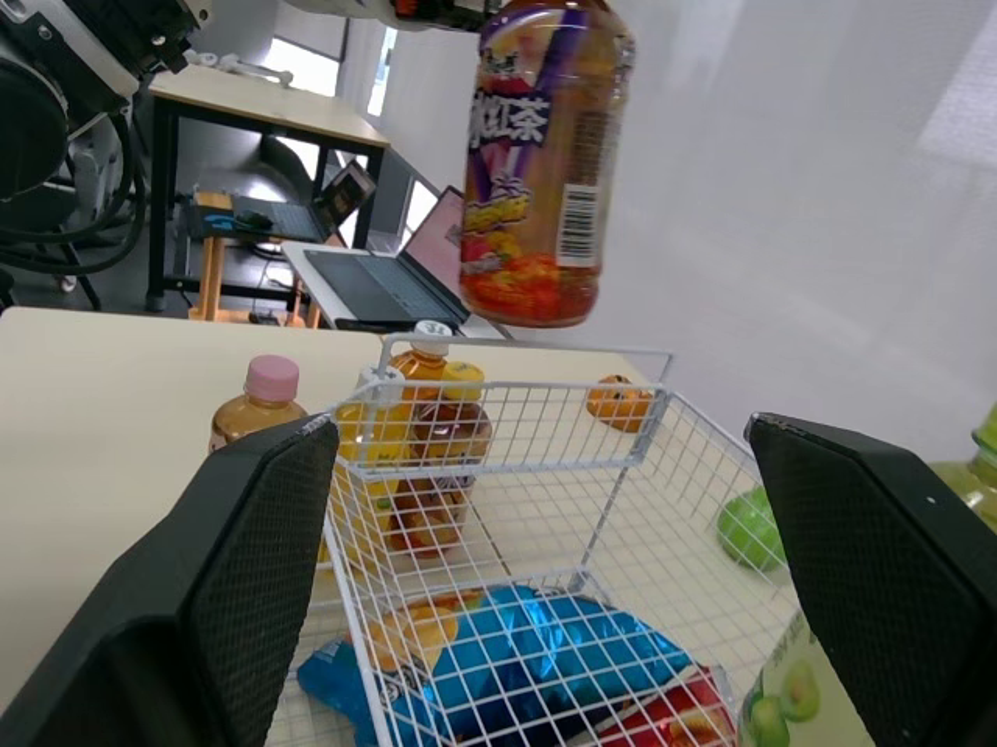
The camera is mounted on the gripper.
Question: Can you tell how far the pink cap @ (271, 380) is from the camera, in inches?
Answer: around 14.3 in

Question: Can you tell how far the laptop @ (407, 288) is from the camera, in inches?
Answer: around 50.9 in

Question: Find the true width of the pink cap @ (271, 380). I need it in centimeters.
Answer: around 3.0 cm

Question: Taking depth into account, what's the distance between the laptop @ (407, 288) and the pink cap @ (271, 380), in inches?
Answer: around 37.4 in

